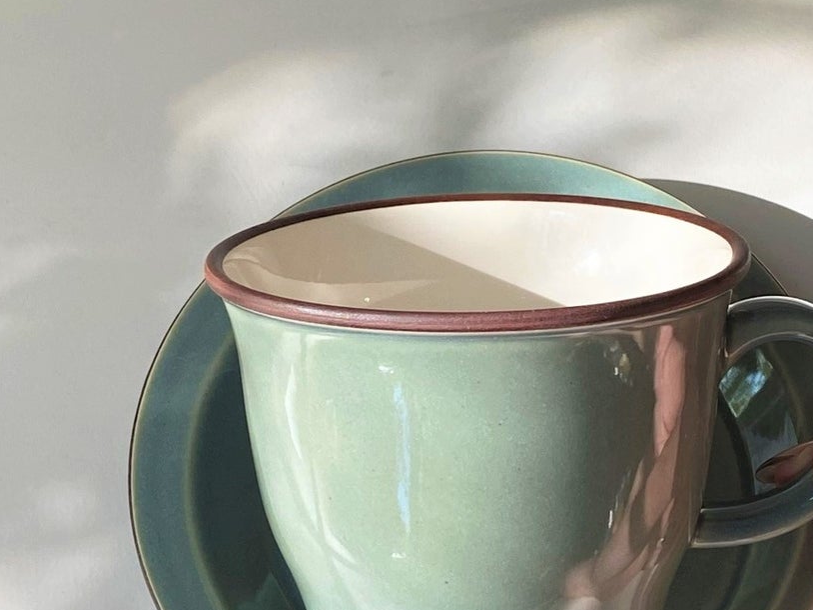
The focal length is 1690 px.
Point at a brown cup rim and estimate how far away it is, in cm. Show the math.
Location: (477, 317)
Opposite edges: (208, 283), (747, 271)
Size in the image = sqrt((747 - 208)**2 + (283 - 271)**2) = 539 px
Physical size ~ 9.5 cm
Distance = focal length * physical size / size in the image = 1690 * 9.5 / 539 = 29.8 cm
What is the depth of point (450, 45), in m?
0.395
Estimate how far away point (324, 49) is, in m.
0.394
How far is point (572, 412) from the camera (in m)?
0.307
